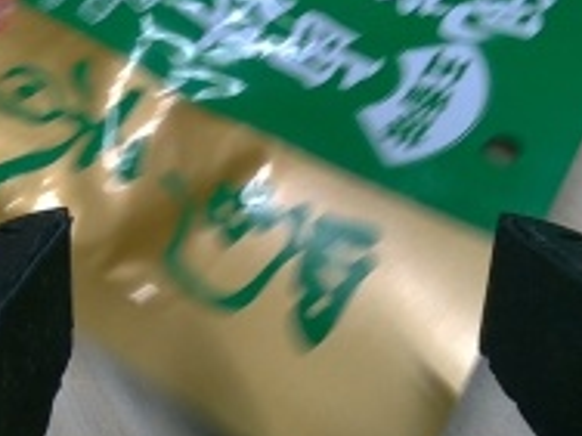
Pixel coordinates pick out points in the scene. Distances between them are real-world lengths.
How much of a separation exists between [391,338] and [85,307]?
0.203 ft

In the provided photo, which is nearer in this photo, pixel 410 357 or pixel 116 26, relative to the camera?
pixel 410 357

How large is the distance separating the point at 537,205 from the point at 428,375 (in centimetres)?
4.4

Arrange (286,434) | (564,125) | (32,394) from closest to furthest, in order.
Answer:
(32,394) → (286,434) → (564,125)

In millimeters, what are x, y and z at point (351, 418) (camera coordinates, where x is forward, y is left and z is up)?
(127, -11, -37)

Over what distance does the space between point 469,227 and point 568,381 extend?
0.063 metres

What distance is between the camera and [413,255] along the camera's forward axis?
140 millimetres

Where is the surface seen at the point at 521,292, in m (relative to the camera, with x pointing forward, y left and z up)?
(0.093, -0.030, -0.010)

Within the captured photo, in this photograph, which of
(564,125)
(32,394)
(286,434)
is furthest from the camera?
(564,125)

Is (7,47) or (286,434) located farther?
(7,47)

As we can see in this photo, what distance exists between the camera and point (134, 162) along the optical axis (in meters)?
0.146

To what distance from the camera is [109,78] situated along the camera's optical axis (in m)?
0.157

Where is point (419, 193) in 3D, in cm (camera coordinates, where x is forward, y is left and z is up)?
(14.7, -2.7, 0.5)

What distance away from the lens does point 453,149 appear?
152mm

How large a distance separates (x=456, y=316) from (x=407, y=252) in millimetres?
16

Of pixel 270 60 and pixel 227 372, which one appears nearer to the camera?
pixel 227 372

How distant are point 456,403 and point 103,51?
11.2 cm

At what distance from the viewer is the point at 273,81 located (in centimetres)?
16.0

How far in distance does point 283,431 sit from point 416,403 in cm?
2.5

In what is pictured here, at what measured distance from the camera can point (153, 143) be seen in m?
0.148

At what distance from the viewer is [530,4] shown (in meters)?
0.174

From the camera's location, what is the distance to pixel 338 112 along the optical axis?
156 mm

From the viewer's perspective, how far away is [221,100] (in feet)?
0.510
